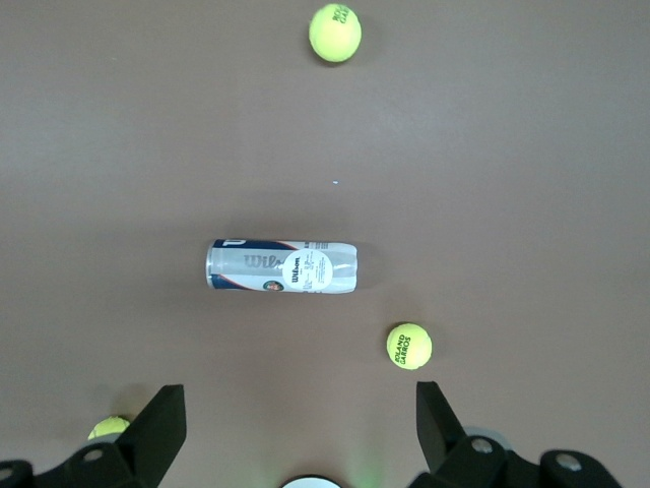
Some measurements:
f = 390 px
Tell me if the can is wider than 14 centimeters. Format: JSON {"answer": false}
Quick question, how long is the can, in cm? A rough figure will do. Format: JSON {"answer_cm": 21}
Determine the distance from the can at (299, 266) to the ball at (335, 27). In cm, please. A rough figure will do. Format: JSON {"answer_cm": 31}
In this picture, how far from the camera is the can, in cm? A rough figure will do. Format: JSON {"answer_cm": 55}
